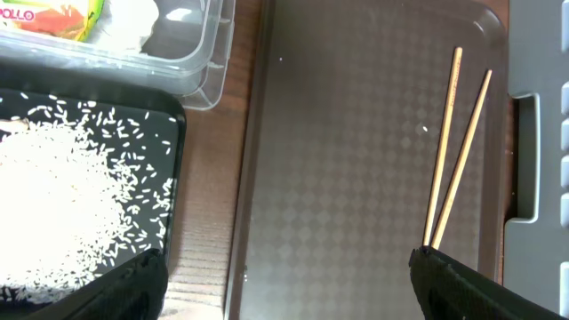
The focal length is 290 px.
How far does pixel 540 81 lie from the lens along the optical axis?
1.076 feet

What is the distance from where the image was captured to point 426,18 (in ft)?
1.10

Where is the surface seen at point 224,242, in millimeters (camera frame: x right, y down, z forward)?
(-58, 76, 267)

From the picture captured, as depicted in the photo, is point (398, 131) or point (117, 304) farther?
point (398, 131)

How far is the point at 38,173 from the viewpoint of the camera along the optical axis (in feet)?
0.76

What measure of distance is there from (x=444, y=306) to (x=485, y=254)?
320mm

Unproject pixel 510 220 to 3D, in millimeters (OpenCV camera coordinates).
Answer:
(267, 72, 340)

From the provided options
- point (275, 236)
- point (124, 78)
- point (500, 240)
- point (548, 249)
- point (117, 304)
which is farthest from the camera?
point (500, 240)

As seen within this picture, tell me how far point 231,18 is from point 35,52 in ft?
0.52

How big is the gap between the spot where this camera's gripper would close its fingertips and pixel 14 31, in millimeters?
183

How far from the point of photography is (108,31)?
230 millimetres

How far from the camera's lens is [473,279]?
74 mm

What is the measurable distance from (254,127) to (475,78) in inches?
10.89

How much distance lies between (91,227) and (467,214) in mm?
386

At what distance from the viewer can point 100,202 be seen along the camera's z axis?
24.3 centimetres

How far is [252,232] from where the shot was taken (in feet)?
0.90

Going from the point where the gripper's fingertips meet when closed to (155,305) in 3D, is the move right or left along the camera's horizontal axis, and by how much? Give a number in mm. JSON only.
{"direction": "left", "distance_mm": 42}

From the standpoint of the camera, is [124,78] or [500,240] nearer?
[124,78]

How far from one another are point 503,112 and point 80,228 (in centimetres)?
46.7

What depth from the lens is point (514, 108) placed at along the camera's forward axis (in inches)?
13.97

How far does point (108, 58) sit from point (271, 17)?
0.17 metres

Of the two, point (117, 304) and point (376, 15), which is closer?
point (117, 304)

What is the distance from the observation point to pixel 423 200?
321mm

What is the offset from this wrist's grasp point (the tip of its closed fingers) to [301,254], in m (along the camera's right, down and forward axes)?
(0.016, 0.059, 0.188)

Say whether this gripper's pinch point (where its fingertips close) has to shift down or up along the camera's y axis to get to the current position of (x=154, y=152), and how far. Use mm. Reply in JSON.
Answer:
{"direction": "up", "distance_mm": 41}

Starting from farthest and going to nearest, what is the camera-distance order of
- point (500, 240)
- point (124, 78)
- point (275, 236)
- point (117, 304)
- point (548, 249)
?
point (500, 240) > point (548, 249) > point (275, 236) > point (124, 78) > point (117, 304)

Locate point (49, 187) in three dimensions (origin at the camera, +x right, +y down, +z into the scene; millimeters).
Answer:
(-195, 22, 234)
